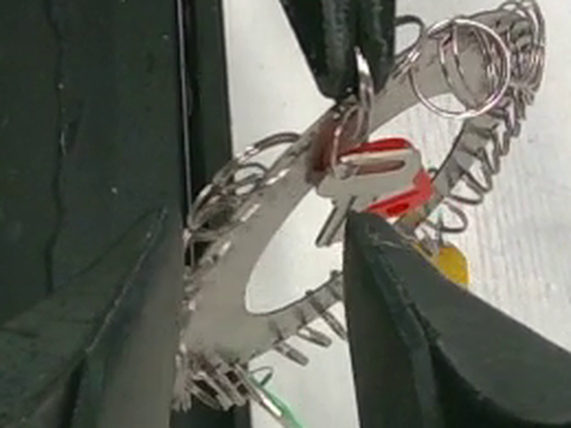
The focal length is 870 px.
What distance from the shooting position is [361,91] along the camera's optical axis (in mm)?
173

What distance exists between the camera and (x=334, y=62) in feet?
0.55

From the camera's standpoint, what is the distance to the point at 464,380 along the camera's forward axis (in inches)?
3.05

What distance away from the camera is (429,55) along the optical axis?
19.6 centimetres

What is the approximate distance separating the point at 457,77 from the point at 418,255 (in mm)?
94

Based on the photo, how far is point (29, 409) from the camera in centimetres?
6.7

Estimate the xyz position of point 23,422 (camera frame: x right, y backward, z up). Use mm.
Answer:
(-18, -62, -15)

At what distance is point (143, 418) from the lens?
0.11m

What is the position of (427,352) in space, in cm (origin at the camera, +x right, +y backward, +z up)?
(1.4, -8.7, -1.3)

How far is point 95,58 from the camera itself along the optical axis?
1.499 feet

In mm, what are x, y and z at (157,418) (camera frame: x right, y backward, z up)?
(-18, -128, -29)

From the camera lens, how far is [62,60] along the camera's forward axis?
1.501 ft

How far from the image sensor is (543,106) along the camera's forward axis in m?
0.43

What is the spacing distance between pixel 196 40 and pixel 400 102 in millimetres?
284
